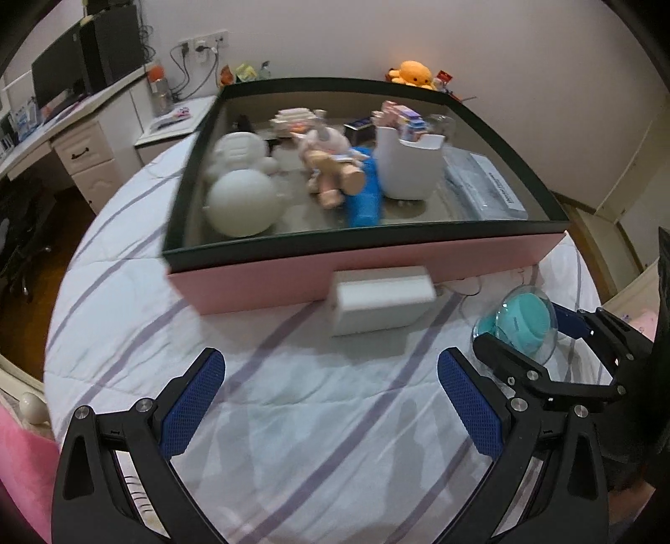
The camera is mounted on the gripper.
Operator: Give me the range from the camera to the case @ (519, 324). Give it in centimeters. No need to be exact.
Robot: approx. 12cm
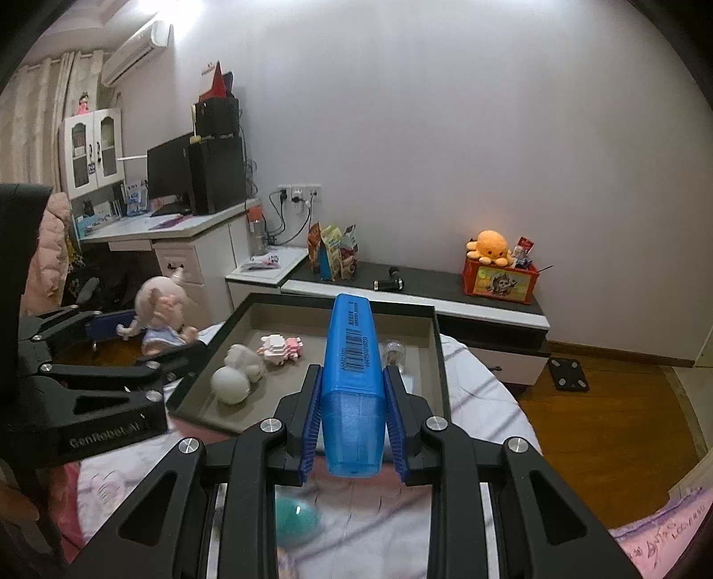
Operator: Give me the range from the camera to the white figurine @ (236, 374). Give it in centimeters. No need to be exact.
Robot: approx. 28cm
